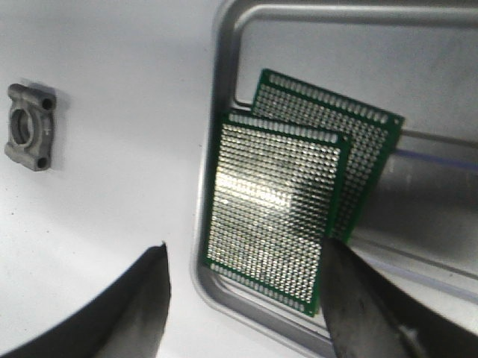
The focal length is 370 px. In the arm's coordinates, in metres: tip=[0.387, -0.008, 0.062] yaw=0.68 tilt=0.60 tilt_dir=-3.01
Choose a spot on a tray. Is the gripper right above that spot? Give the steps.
Tray: at (225, 45)
Going straight down, the gripper lands at: (302, 237)
Error right in the image ≈ -0.032 m
Error up in the image ≈ 0.085 m
Image right, in the arm's axes = (cos(yaw), sin(yaw)) = (cos(0.68), sin(0.68)) = (0.778, 0.629)
Image up, in the arm's axes = (-sin(yaw), cos(yaw)) = (-0.629, 0.778)
Move = error right × image right + error up × image up = -0.032 × (0.778, 0.629) + 0.085 × (-0.629, 0.778) = (-0.078, 0.046) m
Target = tip + move = (0.387, -0.008) + (-0.078, 0.046) = (0.309, 0.038) m
Distance to move = √((-0.078)² + 0.046²) = 0.091 m
Lined up (within 0.02 m)? 0.091 ≥ 0.02, so no
